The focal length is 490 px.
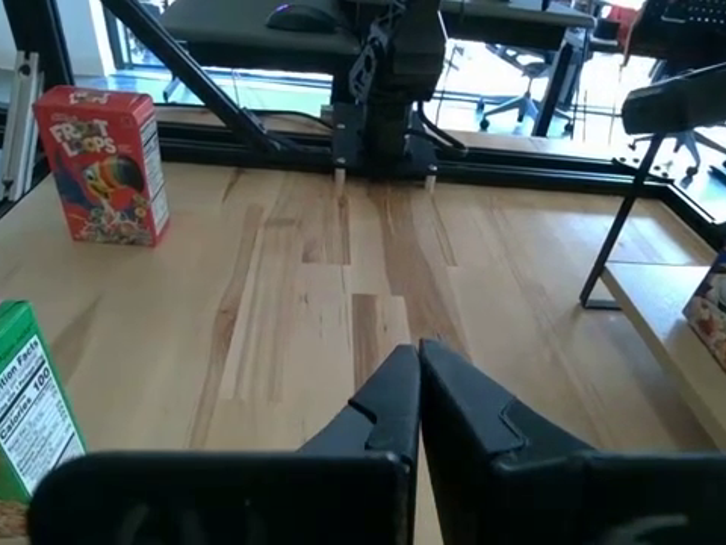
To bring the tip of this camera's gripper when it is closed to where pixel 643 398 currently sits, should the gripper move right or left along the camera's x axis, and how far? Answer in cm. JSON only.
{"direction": "right", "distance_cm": 18.8}

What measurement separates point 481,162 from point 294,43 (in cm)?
41.4

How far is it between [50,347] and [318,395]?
0.18 m

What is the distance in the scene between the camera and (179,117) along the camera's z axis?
0.63m

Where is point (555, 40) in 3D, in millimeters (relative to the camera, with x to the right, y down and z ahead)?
(358, -431, 898)

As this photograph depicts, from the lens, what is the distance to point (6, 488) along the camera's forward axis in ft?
0.66

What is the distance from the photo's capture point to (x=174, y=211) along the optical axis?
19.08 inches

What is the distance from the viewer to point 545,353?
0.37 meters

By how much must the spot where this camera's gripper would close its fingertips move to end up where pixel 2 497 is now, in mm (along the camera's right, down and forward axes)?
(-162, 74, 96)

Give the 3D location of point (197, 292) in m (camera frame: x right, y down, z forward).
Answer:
(-0.131, 0.016, 0.391)

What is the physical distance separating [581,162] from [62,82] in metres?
0.62

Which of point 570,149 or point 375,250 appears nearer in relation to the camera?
point 375,250

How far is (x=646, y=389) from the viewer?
1.154ft

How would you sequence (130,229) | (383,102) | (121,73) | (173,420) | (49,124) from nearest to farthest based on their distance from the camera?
(173,420) < (49,124) < (130,229) < (383,102) < (121,73)

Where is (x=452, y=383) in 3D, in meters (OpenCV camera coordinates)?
(0.015, 0.018, 0.080)

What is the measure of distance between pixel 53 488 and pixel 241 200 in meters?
0.50

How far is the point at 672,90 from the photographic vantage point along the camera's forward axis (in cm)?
19.9

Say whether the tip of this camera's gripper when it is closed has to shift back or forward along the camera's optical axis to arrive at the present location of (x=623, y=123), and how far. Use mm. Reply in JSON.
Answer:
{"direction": "forward", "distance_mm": 112}

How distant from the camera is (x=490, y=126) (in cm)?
325.3

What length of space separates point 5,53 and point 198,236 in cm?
349.8

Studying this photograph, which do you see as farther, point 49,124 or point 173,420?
point 49,124

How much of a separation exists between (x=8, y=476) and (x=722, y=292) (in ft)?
1.33

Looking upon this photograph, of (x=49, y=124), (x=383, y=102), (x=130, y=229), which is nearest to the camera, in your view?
(x=49, y=124)

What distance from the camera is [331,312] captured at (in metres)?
0.39

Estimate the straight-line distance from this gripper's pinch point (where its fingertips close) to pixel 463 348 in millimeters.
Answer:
270

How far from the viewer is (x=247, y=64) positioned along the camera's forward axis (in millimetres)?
846

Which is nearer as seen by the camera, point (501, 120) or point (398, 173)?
point (398, 173)
